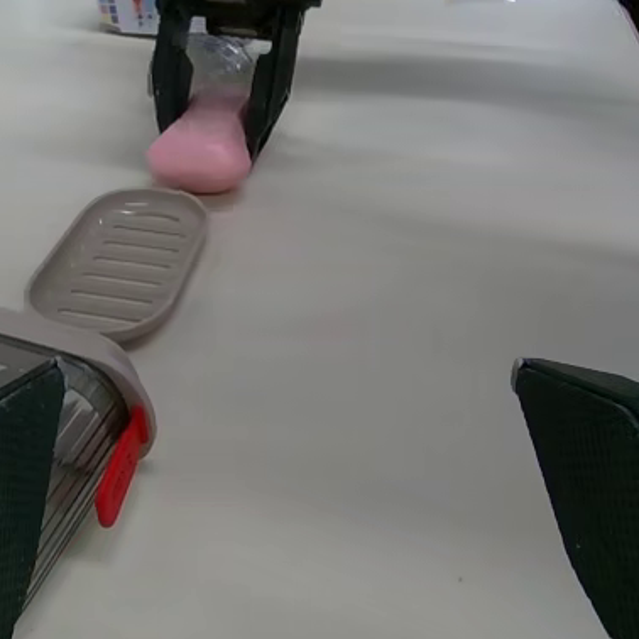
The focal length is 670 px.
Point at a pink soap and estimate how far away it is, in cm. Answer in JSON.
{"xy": [202, 154], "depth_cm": 29.7}
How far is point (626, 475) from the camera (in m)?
0.07
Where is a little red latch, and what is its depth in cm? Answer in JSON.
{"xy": [119, 475], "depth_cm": 16.4}
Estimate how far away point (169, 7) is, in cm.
31.2
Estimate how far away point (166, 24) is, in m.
0.31
